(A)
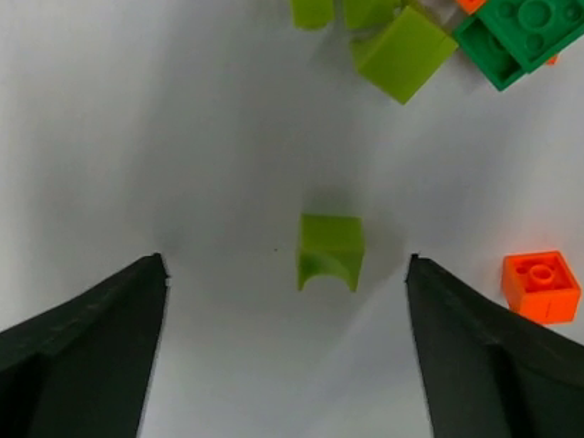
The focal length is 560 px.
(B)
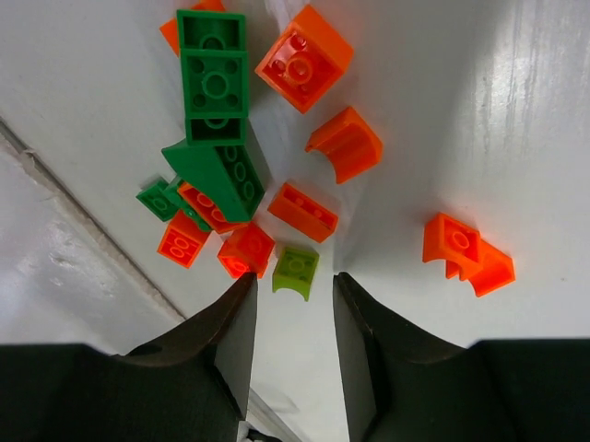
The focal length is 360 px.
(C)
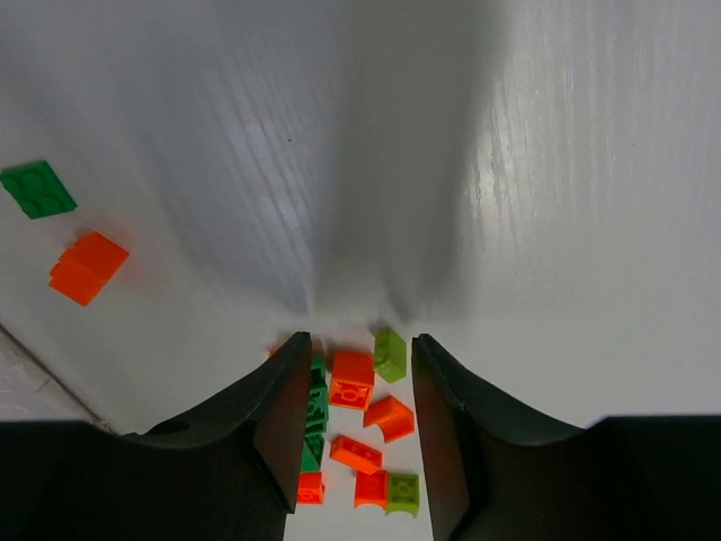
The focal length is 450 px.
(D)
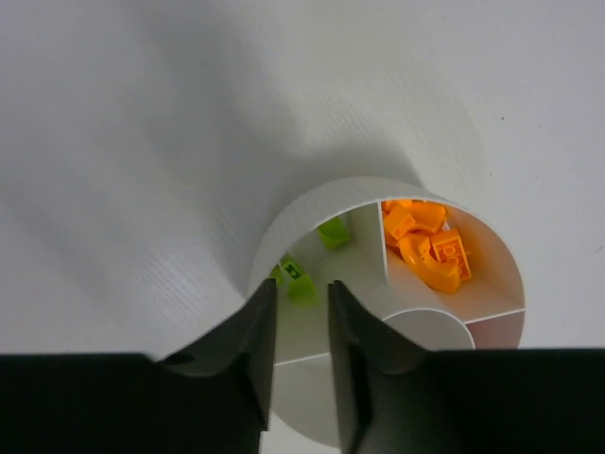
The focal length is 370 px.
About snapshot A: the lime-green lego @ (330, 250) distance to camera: 5.6 in
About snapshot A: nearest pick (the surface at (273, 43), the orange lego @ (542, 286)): The surface at (273, 43)
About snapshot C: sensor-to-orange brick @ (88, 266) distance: 5.4 in
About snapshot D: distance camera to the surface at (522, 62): 9.7 in
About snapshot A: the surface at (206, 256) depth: 6.2 in
